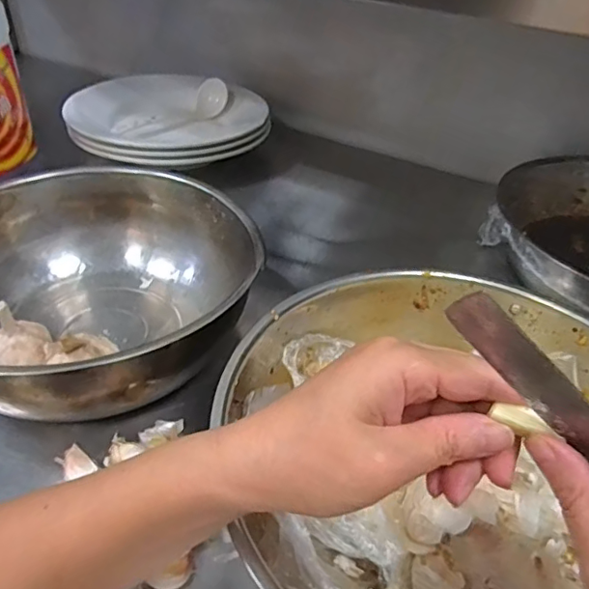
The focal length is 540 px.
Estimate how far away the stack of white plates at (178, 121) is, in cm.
83.1
